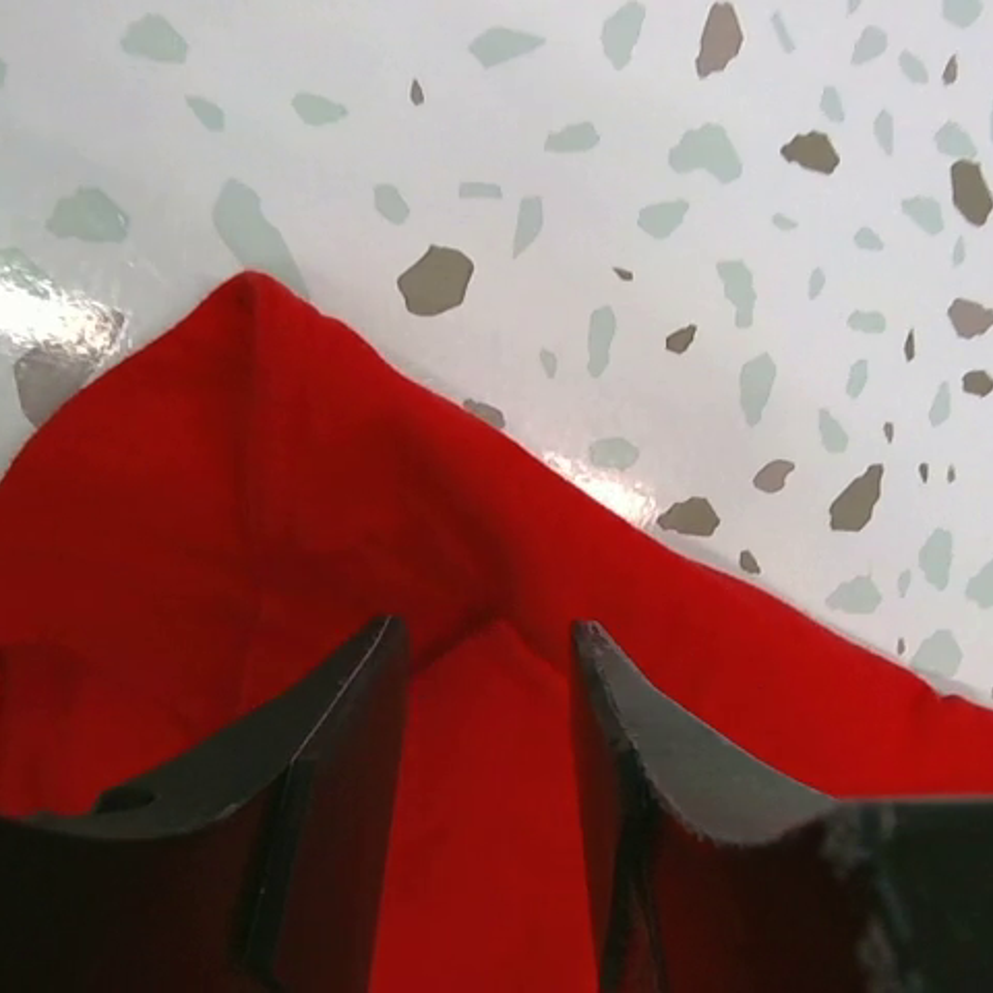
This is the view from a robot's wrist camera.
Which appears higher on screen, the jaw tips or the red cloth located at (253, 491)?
the red cloth located at (253, 491)

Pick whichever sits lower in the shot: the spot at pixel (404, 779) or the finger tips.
the spot at pixel (404, 779)

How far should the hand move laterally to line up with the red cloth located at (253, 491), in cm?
left by 4.7 centimetres

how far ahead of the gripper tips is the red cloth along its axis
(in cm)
2.9 centimetres

